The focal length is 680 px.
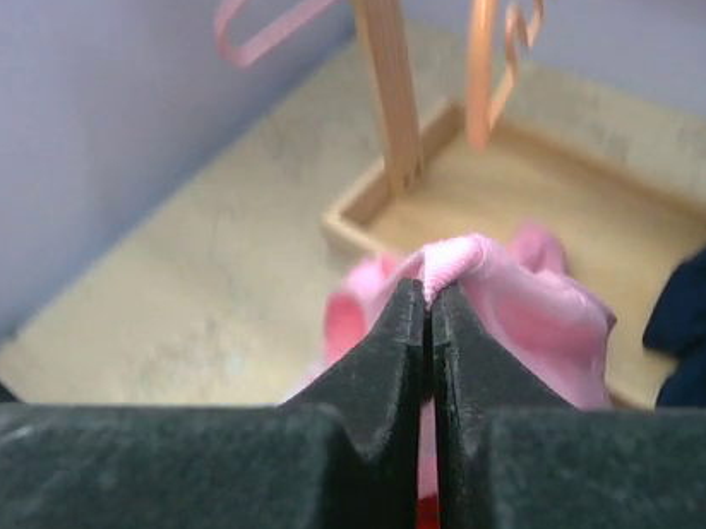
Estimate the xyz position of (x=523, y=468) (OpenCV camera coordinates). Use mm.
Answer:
(8, 10, 33)

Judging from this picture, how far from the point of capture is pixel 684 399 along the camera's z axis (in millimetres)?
504

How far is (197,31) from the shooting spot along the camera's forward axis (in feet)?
2.709

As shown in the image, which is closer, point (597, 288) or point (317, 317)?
point (597, 288)

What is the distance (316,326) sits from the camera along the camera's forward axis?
707 mm

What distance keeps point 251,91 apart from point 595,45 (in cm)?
46.4

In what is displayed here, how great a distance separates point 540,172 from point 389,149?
0.611 feet

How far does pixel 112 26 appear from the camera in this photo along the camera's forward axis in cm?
74.2

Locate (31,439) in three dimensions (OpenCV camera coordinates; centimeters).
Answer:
(-1.6, 0.9, 3.7)

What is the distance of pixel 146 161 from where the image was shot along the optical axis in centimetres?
85.5

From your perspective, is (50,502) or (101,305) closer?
(50,502)

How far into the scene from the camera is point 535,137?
0.734 metres

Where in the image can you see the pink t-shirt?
(526, 314)

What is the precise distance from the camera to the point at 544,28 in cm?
83.6

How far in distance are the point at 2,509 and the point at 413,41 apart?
3.211 ft

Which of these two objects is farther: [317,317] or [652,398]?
[317,317]

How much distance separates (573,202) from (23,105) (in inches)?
22.98

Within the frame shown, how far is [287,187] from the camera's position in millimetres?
828
